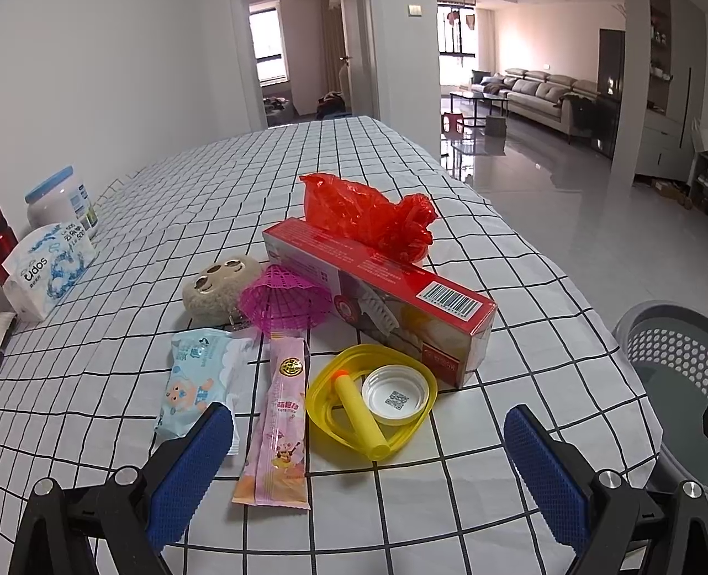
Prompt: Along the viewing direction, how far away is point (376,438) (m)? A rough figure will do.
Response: Estimated at 0.16 m.

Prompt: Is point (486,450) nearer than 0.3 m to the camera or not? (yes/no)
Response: yes

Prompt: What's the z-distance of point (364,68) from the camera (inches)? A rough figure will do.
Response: The camera is 82 in from point (364,68).

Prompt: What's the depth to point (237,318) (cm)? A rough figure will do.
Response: I'd say 27 cm.

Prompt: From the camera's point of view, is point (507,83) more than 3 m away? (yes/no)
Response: yes

